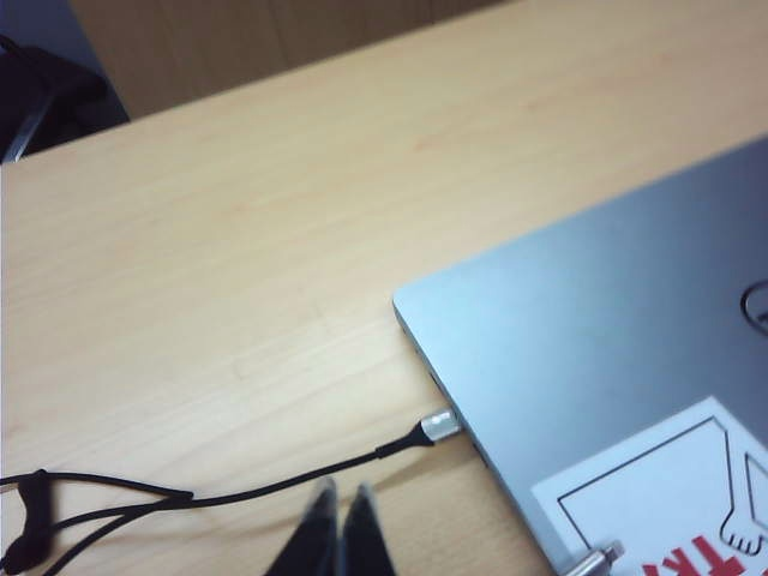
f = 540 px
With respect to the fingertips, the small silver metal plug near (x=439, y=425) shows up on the right side of the frame.
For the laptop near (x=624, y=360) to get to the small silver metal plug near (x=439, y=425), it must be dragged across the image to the left.
